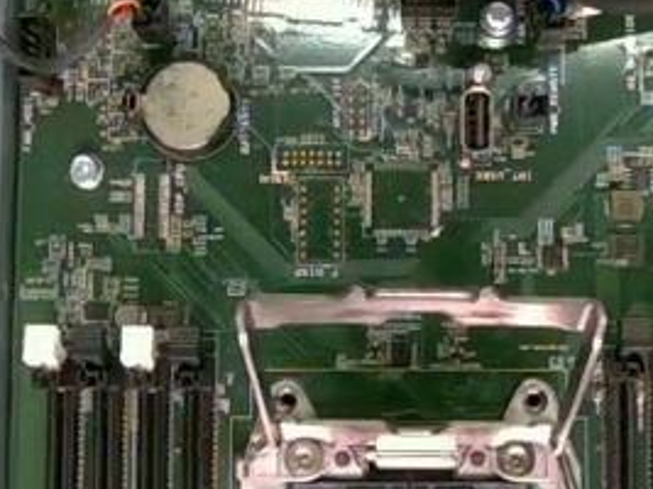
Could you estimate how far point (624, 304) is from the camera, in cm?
21.5 centimetres
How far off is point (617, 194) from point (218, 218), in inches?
3.6 inches
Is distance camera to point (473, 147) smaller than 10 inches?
Yep
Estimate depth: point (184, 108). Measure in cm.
22.1 centimetres
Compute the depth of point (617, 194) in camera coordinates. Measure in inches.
8.5 inches
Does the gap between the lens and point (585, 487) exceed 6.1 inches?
Yep
